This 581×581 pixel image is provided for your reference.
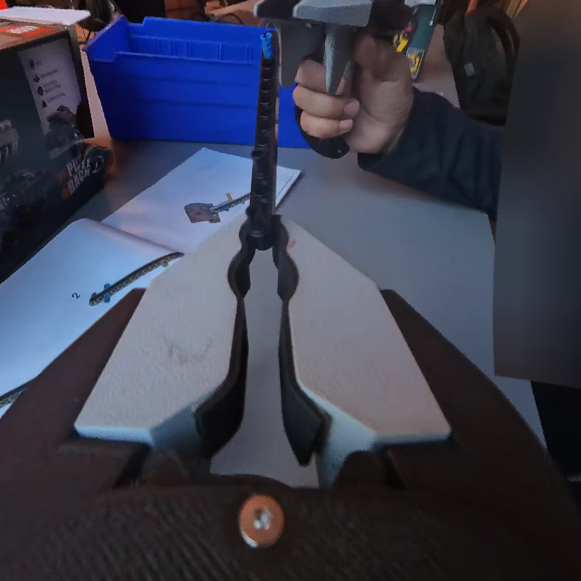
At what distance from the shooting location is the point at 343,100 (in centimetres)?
29.9

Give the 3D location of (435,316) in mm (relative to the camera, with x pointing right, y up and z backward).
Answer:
(109, -17, -305)

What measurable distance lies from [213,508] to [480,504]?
3.8cm

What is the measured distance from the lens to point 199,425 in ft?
0.229

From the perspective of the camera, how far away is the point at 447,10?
7.076ft

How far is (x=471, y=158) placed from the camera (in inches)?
14.86

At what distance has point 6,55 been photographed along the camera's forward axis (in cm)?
22.1

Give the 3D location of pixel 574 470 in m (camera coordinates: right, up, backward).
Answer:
(0.196, -0.121, -0.296)

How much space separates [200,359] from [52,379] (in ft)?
0.091

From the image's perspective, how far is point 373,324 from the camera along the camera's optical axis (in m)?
0.088

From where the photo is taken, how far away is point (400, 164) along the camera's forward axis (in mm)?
376

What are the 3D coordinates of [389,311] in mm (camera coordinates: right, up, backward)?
(23, -4, -92)

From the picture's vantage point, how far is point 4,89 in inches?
8.87

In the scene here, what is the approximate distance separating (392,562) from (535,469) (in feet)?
0.097

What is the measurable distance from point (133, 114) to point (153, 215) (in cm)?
17.0

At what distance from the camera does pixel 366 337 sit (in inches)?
3.34

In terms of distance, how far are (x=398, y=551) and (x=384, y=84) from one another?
32.8cm
